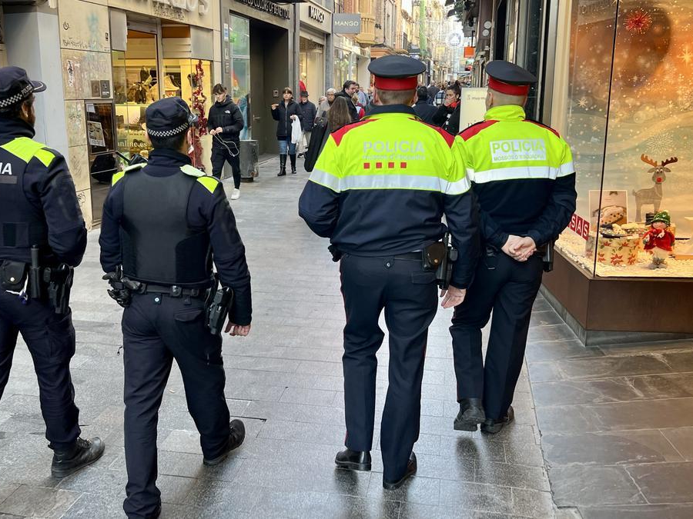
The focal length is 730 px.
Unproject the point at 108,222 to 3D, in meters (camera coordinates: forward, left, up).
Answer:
(3.29, 1.09, 0.17)

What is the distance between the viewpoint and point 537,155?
4.00 meters

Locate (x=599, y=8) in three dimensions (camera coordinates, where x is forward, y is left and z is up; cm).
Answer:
(682, -231, 229)

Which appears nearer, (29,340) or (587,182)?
(29,340)

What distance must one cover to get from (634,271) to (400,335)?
10.3ft

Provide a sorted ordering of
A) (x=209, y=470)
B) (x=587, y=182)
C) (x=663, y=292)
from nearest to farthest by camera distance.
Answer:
1. (x=209, y=470)
2. (x=663, y=292)
3. (x=587, y=182)

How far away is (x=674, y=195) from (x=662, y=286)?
1.81 meters

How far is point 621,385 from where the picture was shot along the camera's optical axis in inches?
197

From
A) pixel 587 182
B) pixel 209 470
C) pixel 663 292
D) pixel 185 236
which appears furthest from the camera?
pixel 587 182

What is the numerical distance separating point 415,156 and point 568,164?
3.92 feet

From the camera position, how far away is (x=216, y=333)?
3310 mm

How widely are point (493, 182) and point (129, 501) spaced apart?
2449mm

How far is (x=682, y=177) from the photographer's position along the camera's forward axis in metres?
7.28

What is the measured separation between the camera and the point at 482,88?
10922 mm

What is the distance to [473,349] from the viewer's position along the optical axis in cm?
426

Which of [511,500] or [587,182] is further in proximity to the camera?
[587,182]

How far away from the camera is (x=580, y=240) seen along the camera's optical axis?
21.3 ft

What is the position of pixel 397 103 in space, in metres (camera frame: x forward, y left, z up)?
(3.50, -0.24, 0.75)

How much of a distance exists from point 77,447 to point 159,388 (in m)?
0.80

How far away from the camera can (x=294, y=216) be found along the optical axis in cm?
1143

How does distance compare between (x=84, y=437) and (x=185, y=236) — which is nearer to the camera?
(x=185, y=236)

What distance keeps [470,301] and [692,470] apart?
1408mm

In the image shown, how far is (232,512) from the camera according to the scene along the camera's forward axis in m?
3.41
